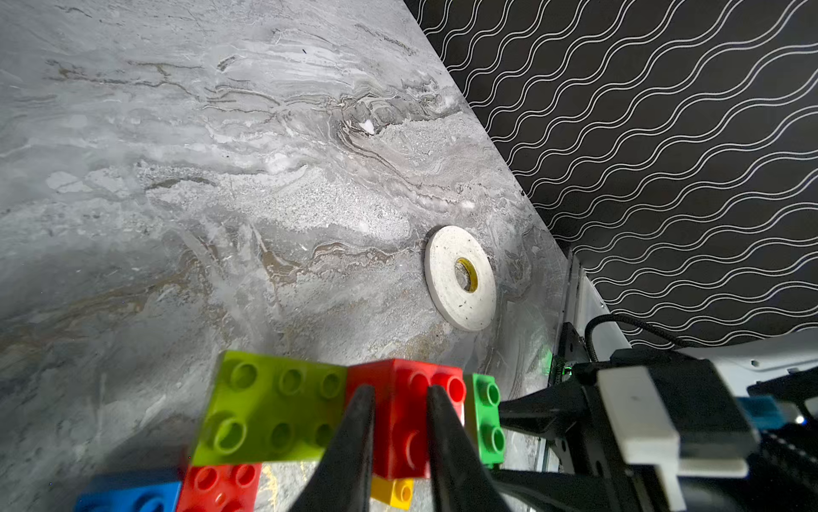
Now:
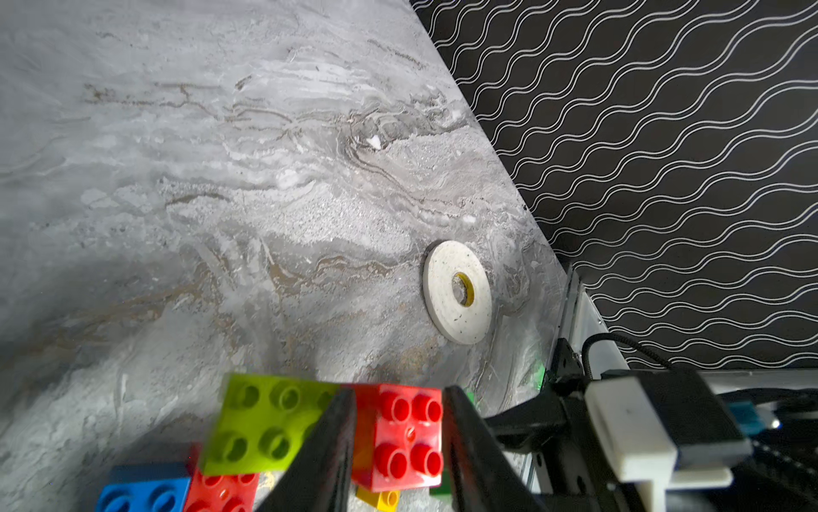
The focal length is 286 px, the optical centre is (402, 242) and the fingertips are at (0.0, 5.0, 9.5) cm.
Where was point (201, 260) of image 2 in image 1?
[187, 248]
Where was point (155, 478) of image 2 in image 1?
[140, 485]
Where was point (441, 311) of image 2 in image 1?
[445, 298]
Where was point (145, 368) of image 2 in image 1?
[127, 365]
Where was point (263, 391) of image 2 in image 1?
[261, 371]
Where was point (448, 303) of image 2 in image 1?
[452, 289]
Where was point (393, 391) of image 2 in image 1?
[409, 368]
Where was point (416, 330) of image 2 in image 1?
[420, 318]
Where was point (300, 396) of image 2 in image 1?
[304, 377]
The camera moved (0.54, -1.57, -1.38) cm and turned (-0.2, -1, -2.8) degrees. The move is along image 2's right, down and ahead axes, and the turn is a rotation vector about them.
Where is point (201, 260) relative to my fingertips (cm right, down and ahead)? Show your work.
In image 1: (187, 248)
Lens distortion: small
Corrected for the turn = (187, 248) rotated by (0.2, 1, 2.8) degrees = (195, 237)
Shift in y = 237 - 260 = -23 px
Pixels from centre = 237 - 242 = -5 px
Depth = (focal length · move down - pixels from centre · move ahead) / shift = (286 · (-1.57) - (-5) · (-1.38)) / (-23) = (-449.02 - 6.9) / (-23) = -455.92 / (-23) = 19.8 cm
Right of the camera = (x - centre x) · depth / focal length = (201 - 402) · 19.8 / 286 = -13.9 cm
Down from the camera = (y - centre y) · depth / focal length = (260 - 242) · 19.8 / 286 = 1.2 cm
From the fingertips = (right, down, depth) - fingertips = (-13.9, 1.2, 19.8) - (0.0, 5.0, 9.5) = (-13.9, -3.8, 10.3) cm
Would the fingertips close on that exact spot? no
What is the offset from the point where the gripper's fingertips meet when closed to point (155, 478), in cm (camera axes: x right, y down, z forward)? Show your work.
In image 1: (140, 485)
Lens distortion: small
Corrected for the turn = (140, 485) rotated by (0.2, 1, 2.8) degrees = (139, 467)
Shift in x = 139 - 155 = -16 px
Pixels from centre = 139 - 402 = -263 px
Depth = (focal length · move right - pixels from centre · move ahead) / shift = (286 · 0.54 - (-263) · (-1.38)) / (-16) = (154.44 - 362.94) / (-16) = -208.5 / (-16) = 13.0 cm
Right of the camera ≈ -11.2 cm
Down from the camera ≈ 10.1 cm
From the fingertips = (right, down, depth) - fingertips = (-11.2, 10.1, 13.0) - (0.0, 5.0, 9.5) = (-11.2, 5.1, 3.5) cm
Would the fingertips close on that exact spot? no
